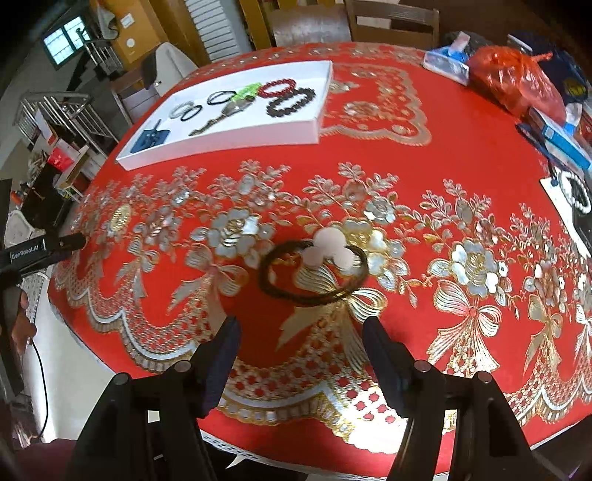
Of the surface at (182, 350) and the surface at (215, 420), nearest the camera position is the surface at (215, 420).
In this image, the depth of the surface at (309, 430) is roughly 12.2 cm.
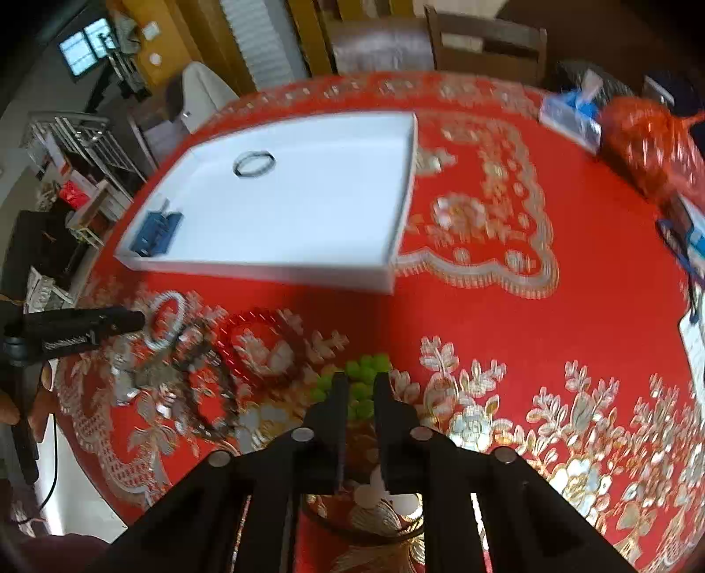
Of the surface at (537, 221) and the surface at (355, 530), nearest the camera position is the surface at (355, 530).
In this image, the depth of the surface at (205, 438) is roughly 16.0 cm.
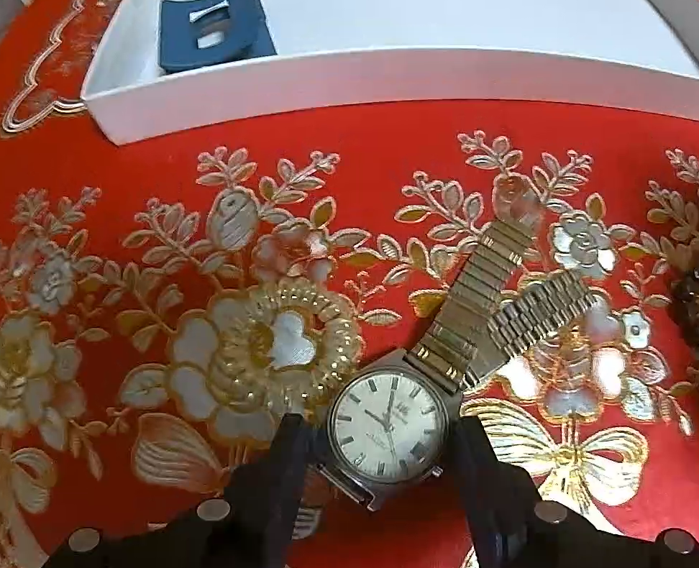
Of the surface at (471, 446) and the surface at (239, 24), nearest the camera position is the surface at (471, 446).
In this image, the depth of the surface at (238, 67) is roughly 14.6 cm.
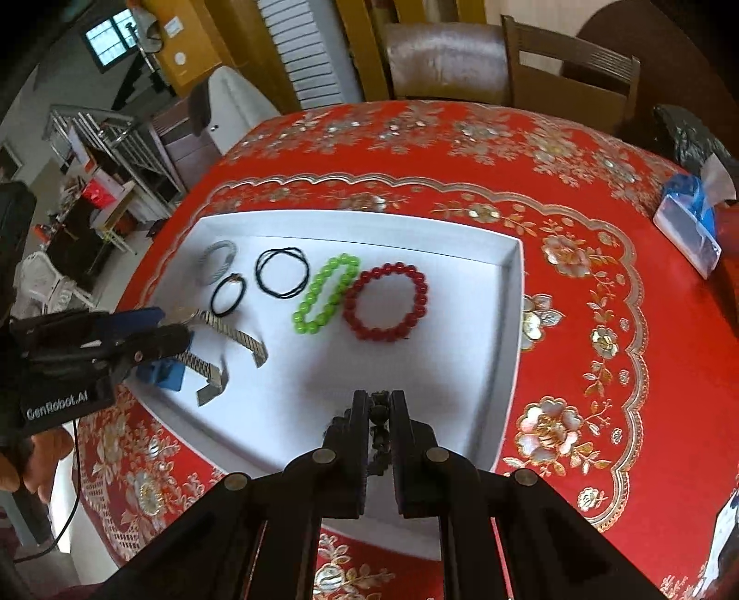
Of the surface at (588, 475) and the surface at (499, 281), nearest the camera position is the surface at (588, 475).
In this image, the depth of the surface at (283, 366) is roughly 20.7 cm.
